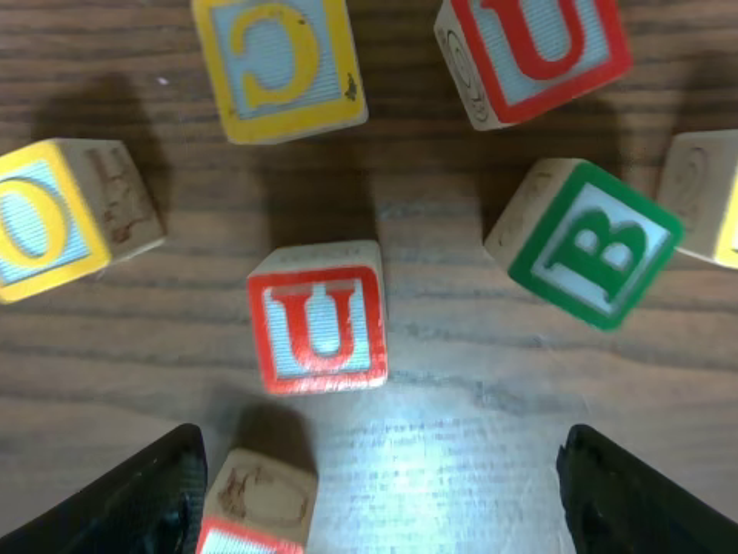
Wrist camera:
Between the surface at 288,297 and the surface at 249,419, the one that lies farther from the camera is the surface at 249,419.
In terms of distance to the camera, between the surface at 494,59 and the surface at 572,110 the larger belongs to the surface at 572,110.
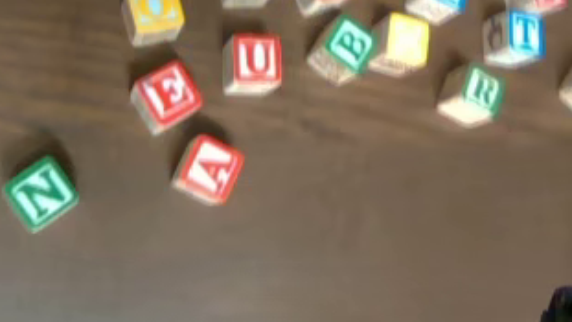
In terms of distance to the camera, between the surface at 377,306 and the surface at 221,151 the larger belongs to the surface at 377,306.
